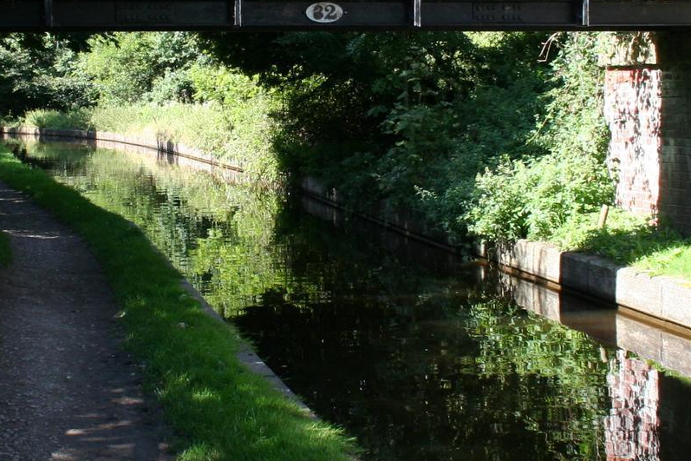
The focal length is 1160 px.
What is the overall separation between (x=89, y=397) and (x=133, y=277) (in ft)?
14.6

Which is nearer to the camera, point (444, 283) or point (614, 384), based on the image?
point (614, 384)

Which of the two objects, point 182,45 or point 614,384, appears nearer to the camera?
point 614,384

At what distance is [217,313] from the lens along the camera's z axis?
1127cm

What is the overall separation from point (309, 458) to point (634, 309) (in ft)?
24.1

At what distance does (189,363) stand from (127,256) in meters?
5.65

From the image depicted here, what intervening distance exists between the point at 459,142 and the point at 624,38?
4649 mm

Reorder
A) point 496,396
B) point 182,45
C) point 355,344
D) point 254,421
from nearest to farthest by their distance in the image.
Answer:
point 254,421 → point 496,396 → point 355,344 → point 182,45

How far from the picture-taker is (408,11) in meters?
11.8

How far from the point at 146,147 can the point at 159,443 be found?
38.8 m

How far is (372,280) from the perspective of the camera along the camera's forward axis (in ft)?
49.6

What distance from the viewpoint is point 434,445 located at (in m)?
8.01

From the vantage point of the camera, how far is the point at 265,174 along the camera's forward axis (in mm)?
29128

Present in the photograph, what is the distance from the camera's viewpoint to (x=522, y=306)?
43.6 ft

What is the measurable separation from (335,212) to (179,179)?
9262 mm

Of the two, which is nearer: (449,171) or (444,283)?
(444,283)

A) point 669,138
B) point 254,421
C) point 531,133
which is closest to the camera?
point 254,421

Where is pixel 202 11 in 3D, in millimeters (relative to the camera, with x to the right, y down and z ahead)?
(-1426, -2178, 11346)

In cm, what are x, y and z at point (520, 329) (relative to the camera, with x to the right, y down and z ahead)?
(177, 99, 1201)

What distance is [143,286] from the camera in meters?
11.3

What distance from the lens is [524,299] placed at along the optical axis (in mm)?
13813

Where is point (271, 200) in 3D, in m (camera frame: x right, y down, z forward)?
(-1.65, -0.69, 25.73)

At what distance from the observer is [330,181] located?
2395 centimetres
